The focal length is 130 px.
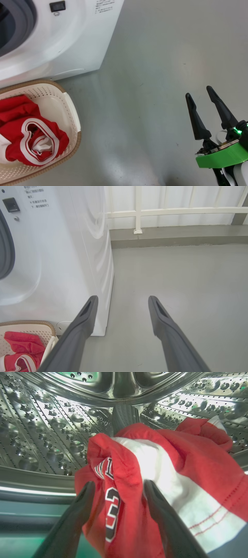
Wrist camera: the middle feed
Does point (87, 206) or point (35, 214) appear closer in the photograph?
point (35, 214)

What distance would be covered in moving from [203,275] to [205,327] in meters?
0.387

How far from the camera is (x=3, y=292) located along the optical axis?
0.368 metres

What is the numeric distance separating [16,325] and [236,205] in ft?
5.761

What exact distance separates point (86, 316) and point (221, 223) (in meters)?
1.633

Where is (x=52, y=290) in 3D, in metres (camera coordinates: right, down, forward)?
(-0.190, 0.031, 0.330)

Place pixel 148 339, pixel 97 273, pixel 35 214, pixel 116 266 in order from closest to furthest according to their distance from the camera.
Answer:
pixel 35 214
pixel 97 273
pixel 148 339
pixel 116 266

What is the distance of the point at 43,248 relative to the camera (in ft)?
0.838

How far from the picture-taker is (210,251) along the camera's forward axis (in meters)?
1.045

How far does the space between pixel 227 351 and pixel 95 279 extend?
0.554 metres

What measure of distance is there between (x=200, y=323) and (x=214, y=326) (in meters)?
0.061

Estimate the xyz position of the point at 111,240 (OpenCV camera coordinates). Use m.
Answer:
(-0.108, -0.329, 1.117)

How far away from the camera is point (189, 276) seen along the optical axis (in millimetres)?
815

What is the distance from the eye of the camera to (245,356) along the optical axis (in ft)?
1.436

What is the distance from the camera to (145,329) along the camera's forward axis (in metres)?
0.543

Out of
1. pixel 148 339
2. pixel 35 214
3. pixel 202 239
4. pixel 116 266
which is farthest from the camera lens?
pixel 202 239

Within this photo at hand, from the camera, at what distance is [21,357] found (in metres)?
0.380

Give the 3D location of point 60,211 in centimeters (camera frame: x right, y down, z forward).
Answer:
(-10.6, -11.3, 21.5)

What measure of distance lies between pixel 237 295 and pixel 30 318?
97.0 centimetres

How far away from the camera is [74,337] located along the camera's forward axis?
0.067m

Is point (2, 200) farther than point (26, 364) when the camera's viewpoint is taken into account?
No

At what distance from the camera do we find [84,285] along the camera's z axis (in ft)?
1.048

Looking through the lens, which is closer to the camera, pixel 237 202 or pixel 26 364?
pixel 26 364
